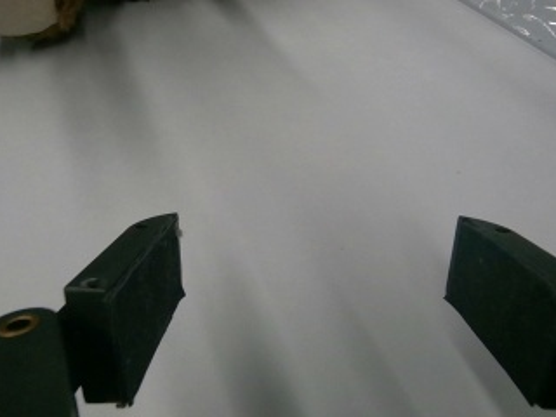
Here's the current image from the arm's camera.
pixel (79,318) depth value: 0.062 m
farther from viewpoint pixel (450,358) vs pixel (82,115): pixel (82,115)
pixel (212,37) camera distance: 0.241 m
